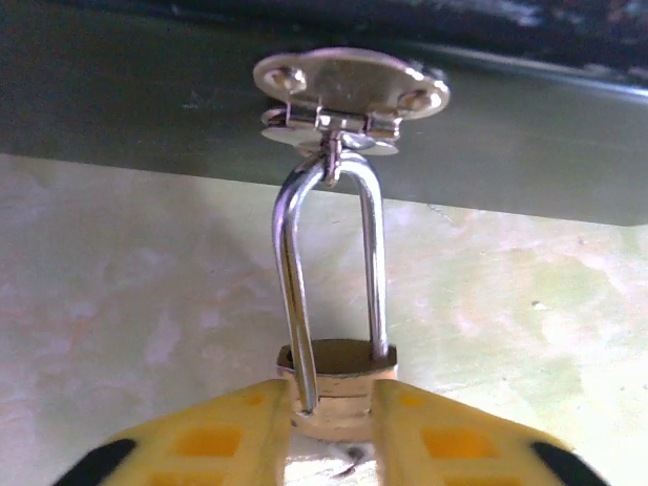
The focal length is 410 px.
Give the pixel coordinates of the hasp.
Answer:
(352, 87)

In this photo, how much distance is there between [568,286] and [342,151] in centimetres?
10.2

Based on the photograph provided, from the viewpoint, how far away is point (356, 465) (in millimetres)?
103

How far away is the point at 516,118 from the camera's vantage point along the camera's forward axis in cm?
6.5

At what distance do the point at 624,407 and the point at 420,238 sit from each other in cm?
8.9

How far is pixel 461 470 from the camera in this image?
57 millimetres

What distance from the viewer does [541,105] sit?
6.0cm

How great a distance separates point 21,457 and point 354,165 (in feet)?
0.389

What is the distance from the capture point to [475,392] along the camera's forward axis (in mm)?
128

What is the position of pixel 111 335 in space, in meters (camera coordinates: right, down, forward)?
(-0.060, 0.026, 0.116)

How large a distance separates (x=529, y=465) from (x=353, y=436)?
4.7 cm

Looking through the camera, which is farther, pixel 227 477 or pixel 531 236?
pixel 531 236

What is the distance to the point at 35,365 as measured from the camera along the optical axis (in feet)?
0.370

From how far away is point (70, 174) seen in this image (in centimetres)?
11.7

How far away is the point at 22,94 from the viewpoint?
0.074 m

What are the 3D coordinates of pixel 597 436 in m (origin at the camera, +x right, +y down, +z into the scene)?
(0.089, 0.063, 0.132)

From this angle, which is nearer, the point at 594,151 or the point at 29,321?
the point at 594,151

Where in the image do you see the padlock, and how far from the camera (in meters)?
(336, 363), 0.096 meters

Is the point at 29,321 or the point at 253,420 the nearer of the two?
the point at 253,420
